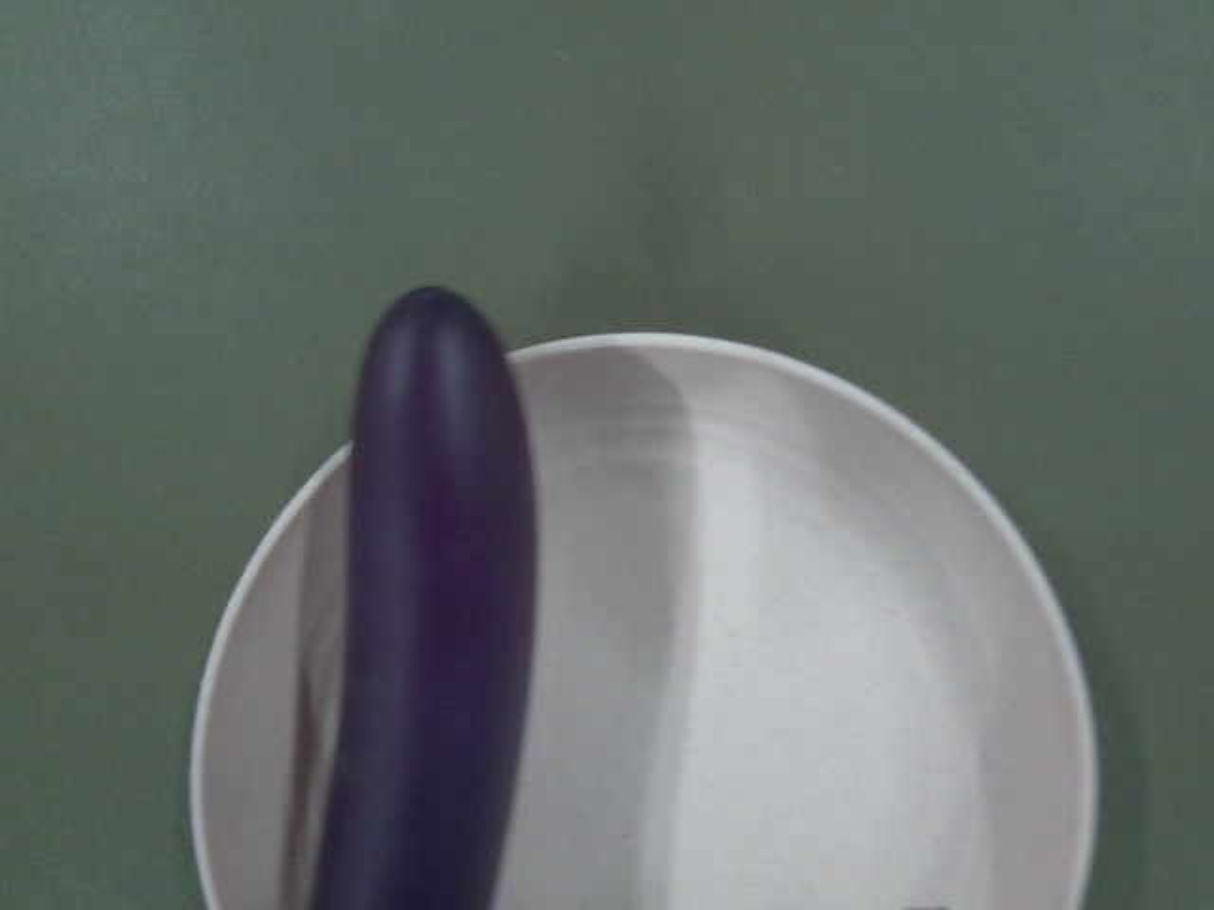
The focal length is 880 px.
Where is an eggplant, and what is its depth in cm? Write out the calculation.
Pixel: (441, 611)
Edge pixels: (348, 596), (533, 612)
Apparent span = sqrt((533 - 348)^2 + (612 - 596)^2) = 186 px
True span ≈ 3.7 cm
Depth = focal length * true span / apparent span = 880 * 3.7 / 186 = 17.5 cm
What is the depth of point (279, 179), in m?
0.229
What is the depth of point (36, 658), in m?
0.235
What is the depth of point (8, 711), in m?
0.236
